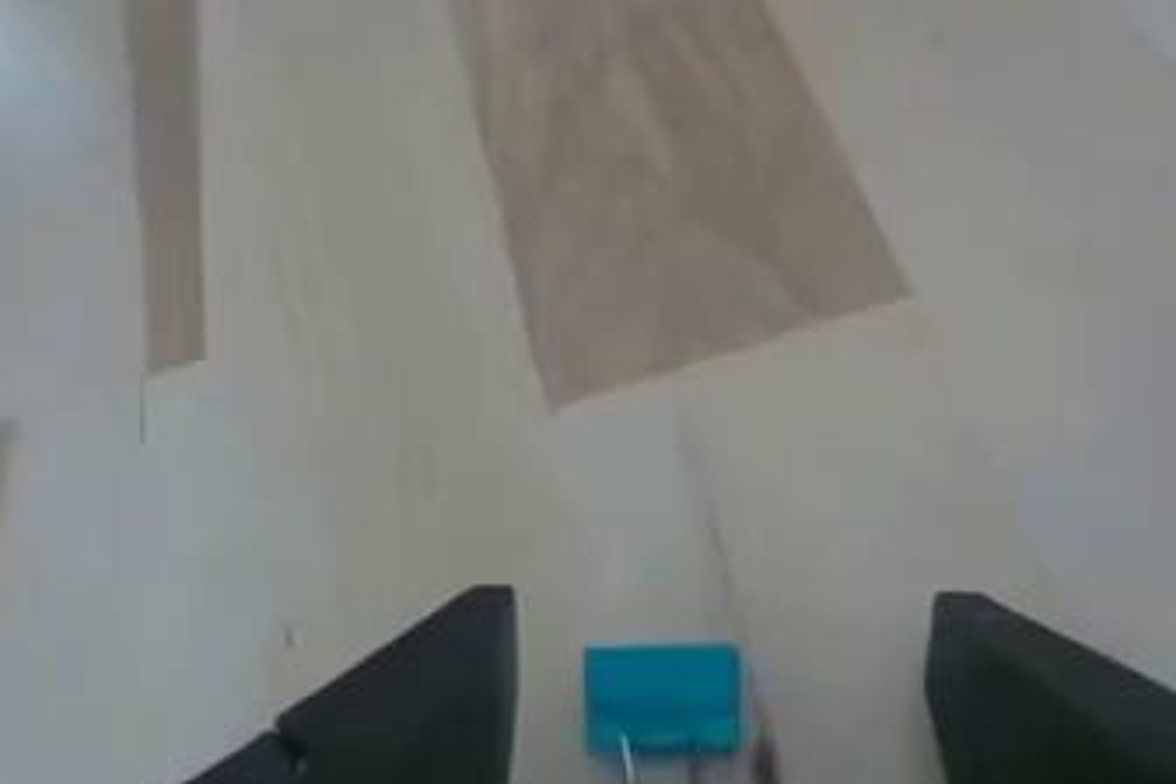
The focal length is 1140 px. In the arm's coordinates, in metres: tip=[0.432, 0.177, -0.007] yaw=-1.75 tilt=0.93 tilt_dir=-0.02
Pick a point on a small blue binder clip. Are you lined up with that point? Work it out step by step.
Small blue binder clip: pixel (659, 701)
Spot straight below the gripper: (736, 651)
Error right in the image ≈ -0.008 m
Error up in the image ≈ -0.005 m
Image right, in the arm's axes = (cos(yaw), sin(yaw)) = (cos(-1.75), sin(-1.75)) = (-0.178, -0.984)
Image up, in the arm's axes = (-sin(yaw), cos(yaw)) = (0.984, -0.178)
Move = error right · image right + error up · image up = -0.008 · (-0.178, -0.984) + (-0.005) · (0.984, -0.178) = (-0.003, 0.009) m
Target = tip + move = (0.432, 0.177) + (-0.003, 0.009) = (0.429, 0.186) m
Length of the move = √((-0.003)² + 0.009²) = 0.009 m
Lined up (within 0.02 m)? 0.009 < 0.02, so yes
